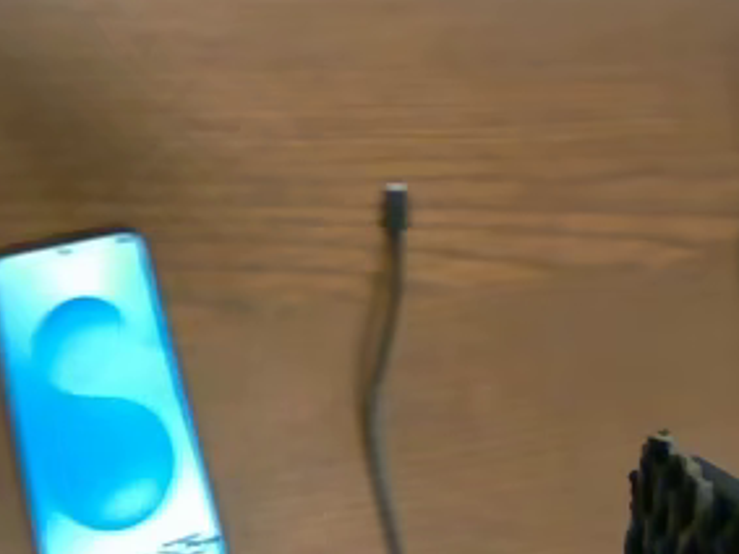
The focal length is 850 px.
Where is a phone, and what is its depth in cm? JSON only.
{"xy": [126, 534], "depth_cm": 34.9}
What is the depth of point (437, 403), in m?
0.41
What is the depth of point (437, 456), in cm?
40.0
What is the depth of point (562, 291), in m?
0.45
